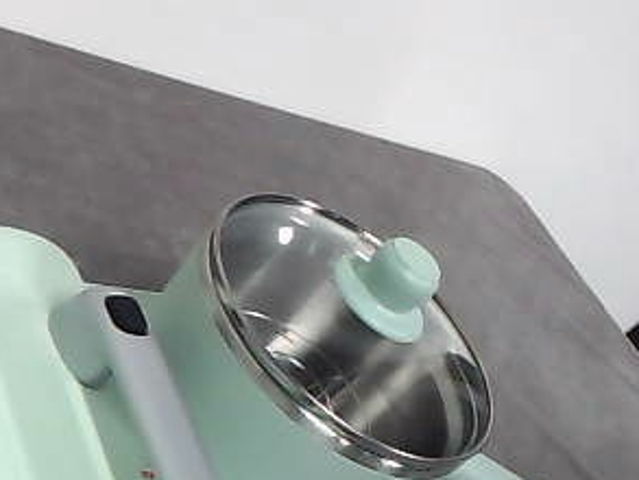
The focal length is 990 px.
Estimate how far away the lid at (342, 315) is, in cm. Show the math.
True span ≈ 15.3 cm
Endpoints: (249, 198), (458, 461)
Apparent span = sqrt((458 - 249)^2 + (461 - 198)^2) = 336 px
Distance = focal length * true span / apparent span = 990 * 15.3 / 336 = 45.1 cm
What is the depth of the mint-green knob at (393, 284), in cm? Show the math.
True span ≈ 4.2 cm
Endpoints: (360, 317), (427, 251)
Apparent span = sqrt((427 - 360)^2 + (317 - 251)^2) = 94 px
Distance = focal length * true span / apparent span = 990 * 4.2 / 94 = 44.2 cm
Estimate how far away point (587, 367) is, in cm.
92.0
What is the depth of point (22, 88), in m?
0.703
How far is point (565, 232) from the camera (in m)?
1.302
